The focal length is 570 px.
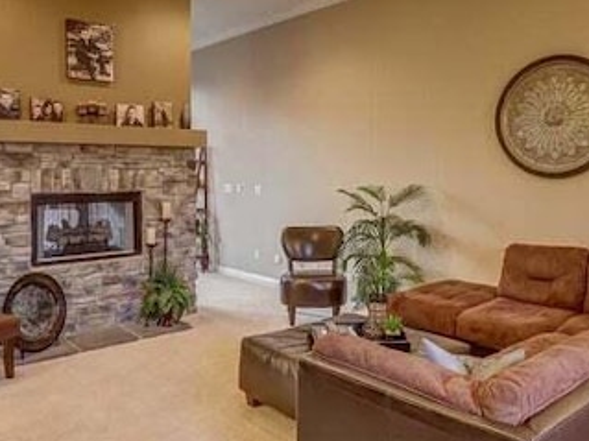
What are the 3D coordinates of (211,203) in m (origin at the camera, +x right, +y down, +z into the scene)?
(-1.24, -0.27, 8.49)

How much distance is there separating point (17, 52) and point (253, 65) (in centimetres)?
326

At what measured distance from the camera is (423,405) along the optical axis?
1785mm

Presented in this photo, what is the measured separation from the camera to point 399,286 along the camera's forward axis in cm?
563

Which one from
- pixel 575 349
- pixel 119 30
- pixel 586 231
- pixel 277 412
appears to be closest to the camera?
pixel 575 349

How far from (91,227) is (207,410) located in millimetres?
2608

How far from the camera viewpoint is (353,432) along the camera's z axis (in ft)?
6.51

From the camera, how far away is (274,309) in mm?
6264

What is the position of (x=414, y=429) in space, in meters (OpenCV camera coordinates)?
(0.36, 0.62, 1.79)

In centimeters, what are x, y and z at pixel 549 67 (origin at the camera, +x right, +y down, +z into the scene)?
(201, -122, 444)

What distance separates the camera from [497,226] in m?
4.92

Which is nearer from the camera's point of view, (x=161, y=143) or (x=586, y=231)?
(x=586, y=231)

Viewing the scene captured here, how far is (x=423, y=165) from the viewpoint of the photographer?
17.9 ft

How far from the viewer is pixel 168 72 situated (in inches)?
227

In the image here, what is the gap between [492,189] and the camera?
494 centimetres

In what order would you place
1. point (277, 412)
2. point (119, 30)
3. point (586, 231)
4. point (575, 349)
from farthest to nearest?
point (119, 30) > point (586, 231) > point (277, 412) > point (575, 349)

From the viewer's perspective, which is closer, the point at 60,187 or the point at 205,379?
the point at 205,379

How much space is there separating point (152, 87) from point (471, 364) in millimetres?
4336

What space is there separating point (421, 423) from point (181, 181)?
15.0ft

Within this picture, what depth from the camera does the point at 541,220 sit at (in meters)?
4.63

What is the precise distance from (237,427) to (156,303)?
7.64 ft

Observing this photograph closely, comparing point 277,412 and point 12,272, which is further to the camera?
point 12,272

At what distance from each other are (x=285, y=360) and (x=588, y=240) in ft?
8.41
